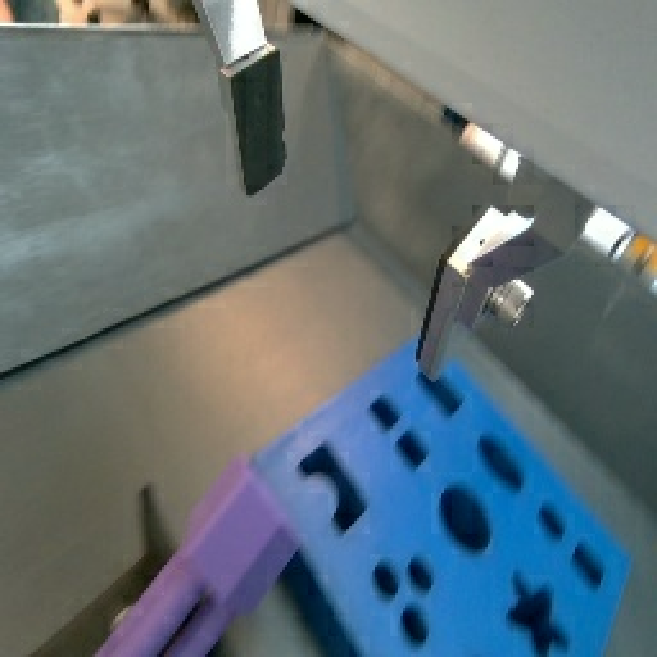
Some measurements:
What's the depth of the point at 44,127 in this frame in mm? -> Looks like 350 millimeters.
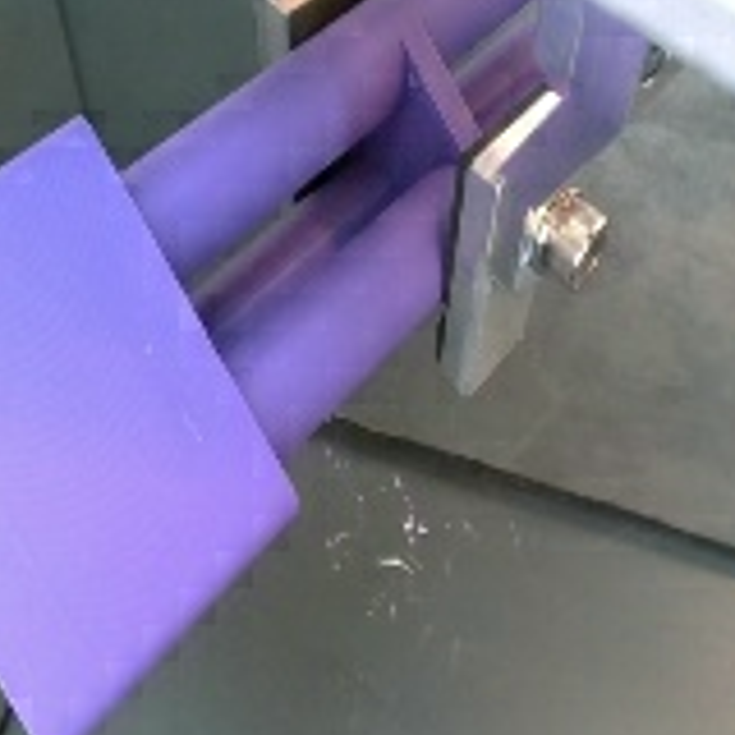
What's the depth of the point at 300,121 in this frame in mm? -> Looks like 129 millimeters.
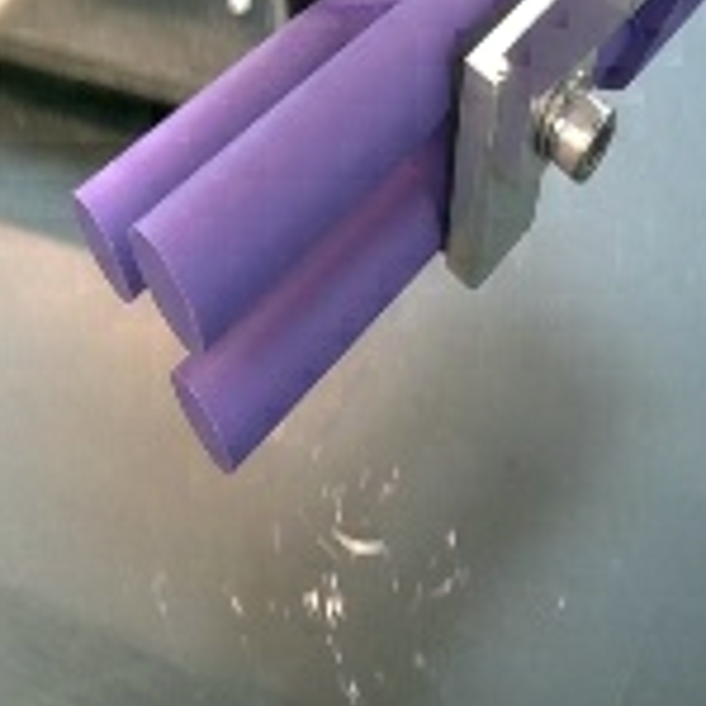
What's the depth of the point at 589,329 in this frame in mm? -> Looks like 238 millimeters.
